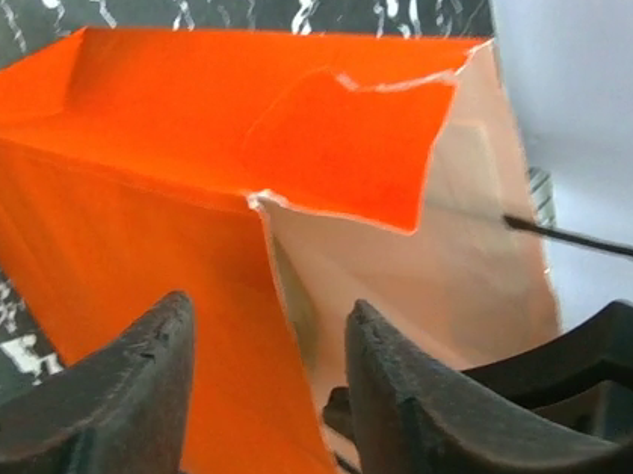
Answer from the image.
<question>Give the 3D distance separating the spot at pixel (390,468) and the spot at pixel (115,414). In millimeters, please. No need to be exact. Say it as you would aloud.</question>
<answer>thirty-four millimetres</answer>
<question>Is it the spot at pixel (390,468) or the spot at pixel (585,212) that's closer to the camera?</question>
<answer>the spot at pixel (390,468)</answer>
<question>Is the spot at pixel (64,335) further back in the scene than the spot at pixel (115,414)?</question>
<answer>yes</answer>
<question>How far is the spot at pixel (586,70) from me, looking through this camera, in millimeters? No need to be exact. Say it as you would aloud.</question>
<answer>six hundred sixty-five millimetres</answer>
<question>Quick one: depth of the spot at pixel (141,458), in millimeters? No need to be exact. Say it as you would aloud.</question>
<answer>eighty-five millimetres</answer>
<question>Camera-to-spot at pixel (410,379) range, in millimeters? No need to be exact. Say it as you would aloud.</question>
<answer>ninety-one millimetres</answer>
